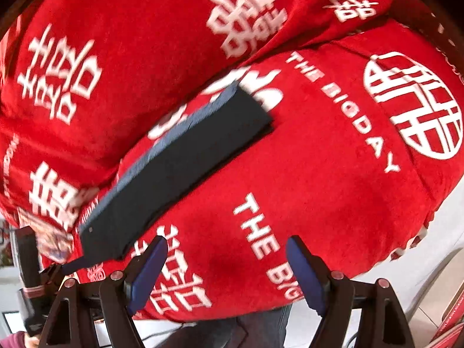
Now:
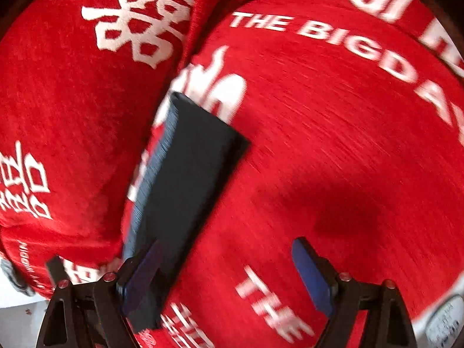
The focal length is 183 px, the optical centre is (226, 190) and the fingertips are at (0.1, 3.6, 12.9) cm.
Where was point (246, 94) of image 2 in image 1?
[281, 104]
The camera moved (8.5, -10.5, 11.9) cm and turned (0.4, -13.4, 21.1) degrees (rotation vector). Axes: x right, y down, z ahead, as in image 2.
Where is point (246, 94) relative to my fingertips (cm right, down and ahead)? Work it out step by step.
Same point in image 1: (281, 104)
Lens distortion: large, but it has little effect on this depth
Without the rotation = (281, 104) rotated by (-0.4, 13.4, -21.1) degrees = (292, 75)
Parallax in x = 292 - 246 = 46 px
Pixels from centre = 292 - 226 = 66 px
Depth = (focal length × move right - pixels from centre × move ahead) / parallax = (183 × 8.5 - 66 × 11.9) / 46 = (1555.5 - 785.4) / 46 = 770.1 / 46 = 16.7 cm
Right of the camera ≈ 2.1 cm
Down from the camera ≈ -9.8 cm
Offset = (right, down, depth) - fingertips = (2.1, -9.8, 16.7) - (0.1, 3.6, 12.9) = (2.0, -13.4, 3.8) cm
Between the fingers? no
